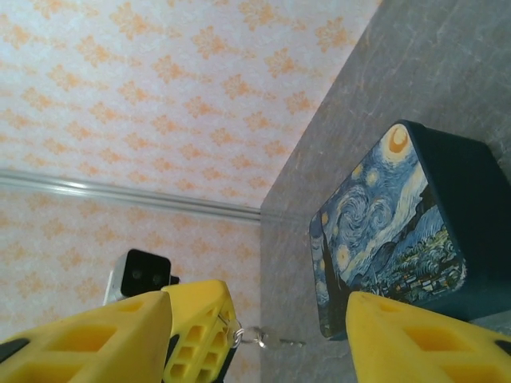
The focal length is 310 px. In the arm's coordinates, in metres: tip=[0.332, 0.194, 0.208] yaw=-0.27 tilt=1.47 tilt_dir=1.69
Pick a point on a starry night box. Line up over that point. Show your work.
Starry night box: pixel (412, 230)
Where the gripper would land: right of the image
Offset right in the image ≈ -0.048 m
Offset up in the image ≈ 0.077 m
Image right, in the arm's axes = (cos(yaw), sin(yaw)) = (cos(-0.27), sin(-0.27)) = (0.964, -0.267)
Image up, in the arm's axes = (-sin(yaw), cos(yaw)) = (0.267, 0.964)
Move = offset right × image right + offset up × image up = -0.048 × (0.964, -0.267) + 0.077 × (0.267, 0.964) = (-0.026, 0.087) m
New position = tip + move = (0.332, 0.194) + (-0.026, 0.087) = (0.306, 0.281) m
Length of the move = √((-0.026)² + 0.087²) = 0.091 m
Lined up before moving (within 0.02 m)? 0.091 ≥ 0.02, so no
